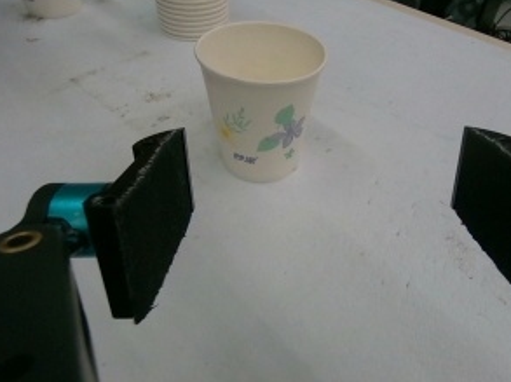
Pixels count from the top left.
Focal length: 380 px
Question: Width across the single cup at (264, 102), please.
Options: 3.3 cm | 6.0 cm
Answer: 6.0 cm

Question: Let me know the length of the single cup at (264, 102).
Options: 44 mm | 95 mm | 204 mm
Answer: 95 mm

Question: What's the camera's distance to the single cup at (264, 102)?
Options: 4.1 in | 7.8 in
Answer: 7.8 in

